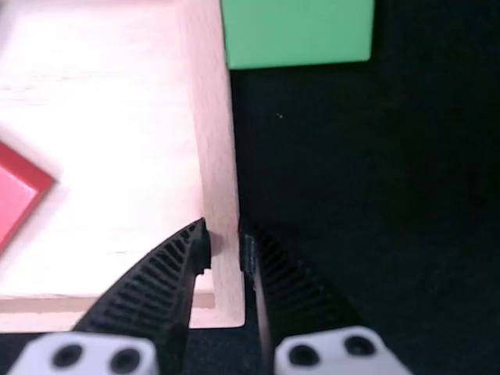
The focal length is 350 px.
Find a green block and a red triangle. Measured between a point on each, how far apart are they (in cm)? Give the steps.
Green block: pixel (297, 32), depth: about 9.8 cm
Red triangle: pixel (16, 196), depth: about 12.4 cm
Difference across the image: about 10.5 cm
Depth difference = 12.4 - 9.8 = 2.6 cm
Total distance = sqrt(difference across the image^2 + depth difference^2) = sqrt(10.5^2 + 2.6^2) = 10.8 cm
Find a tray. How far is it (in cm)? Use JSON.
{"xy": [215, 156], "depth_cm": 11.7}
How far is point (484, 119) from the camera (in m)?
0.108
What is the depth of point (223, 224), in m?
0.125
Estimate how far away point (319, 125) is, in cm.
11.3
